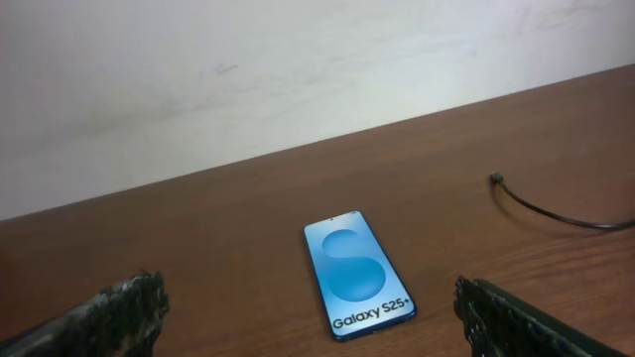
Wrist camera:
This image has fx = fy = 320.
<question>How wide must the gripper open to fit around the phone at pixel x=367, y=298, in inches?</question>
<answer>2.8 inches or so.</answer>
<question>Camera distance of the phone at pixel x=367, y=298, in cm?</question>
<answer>I'd estimate 28.7 centimeters.</answer>
